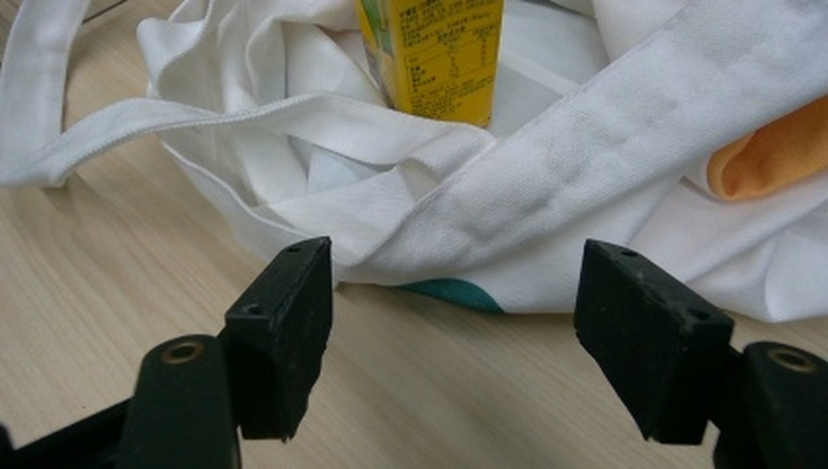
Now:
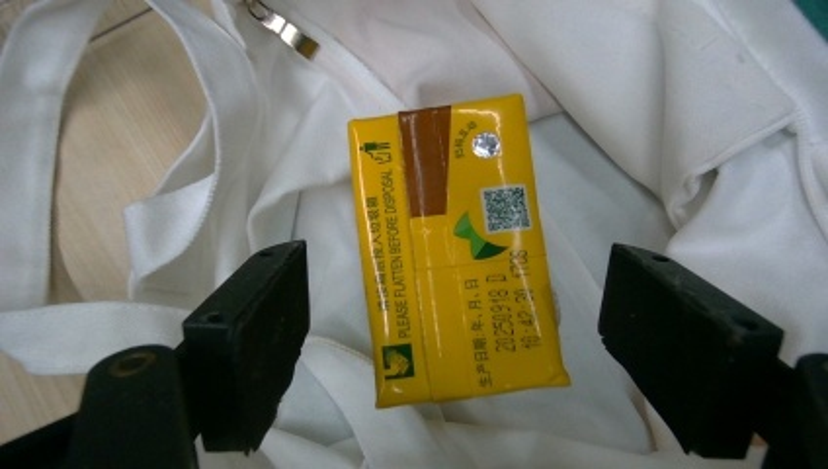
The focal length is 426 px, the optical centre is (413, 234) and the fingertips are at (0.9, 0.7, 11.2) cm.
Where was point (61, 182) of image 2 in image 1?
[69, 115]
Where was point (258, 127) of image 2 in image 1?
out of view
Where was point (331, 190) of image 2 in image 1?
[312, 34]
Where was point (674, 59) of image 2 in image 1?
out of view
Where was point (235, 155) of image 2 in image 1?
out of view
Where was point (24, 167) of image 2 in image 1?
[36, 102]
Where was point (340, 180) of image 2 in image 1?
[319, 16]
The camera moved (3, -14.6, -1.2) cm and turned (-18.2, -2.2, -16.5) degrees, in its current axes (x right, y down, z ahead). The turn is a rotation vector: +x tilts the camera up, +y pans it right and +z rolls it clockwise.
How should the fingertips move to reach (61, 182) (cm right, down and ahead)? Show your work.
In image 1: (69, 115)
Lens distortion: small
With the camera's turn undone = (69, 115) rotated by (18.2, 2.2, 16.5) degrees = (107, -158)
Parallax in y = -158 - 182 = -340 px
Pixels from centre = -158 - 234 = -392 px
Depth = (focal length * move down - pixels from centre * move ahead) / parallax = (426 * (-14.6) - (-392) * (-1.2)) / (-340) = (-6219.6 - 470.4) / (-340) = -6690 / (-340) = 19.7 cm
Right of the camera ~ -16.5 cm
Down from the camera ~ -2.4 cm
From the fingertips = (right, down, depth) - fingertips = (-16.5, -2.4, 19.7) - (0.9, 0.7, 11.2) = (-17.4, -3.1, 8.5) cm
Between the fingers? no
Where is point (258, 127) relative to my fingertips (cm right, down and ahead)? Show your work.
In image 1: out of view, so can't triangulate
Depth ~ 16.2 cm
Right of the camera = (x - centre x) * depth / focal length = (258 - 413) * 16.2 / 426 = -5.9 cm
Down from the camera = (y - centre y) * depth / focal length = (127 - 234) * 16.2 / 426 = -4.1 cm
From the fingertips = (right, down, depth) - fingertips = (-5.9, -4.1, 16.2) - (0.9, 0.7, 11.2) = (-6.8, -4.8, 5.0) cm
Between the fingers? no
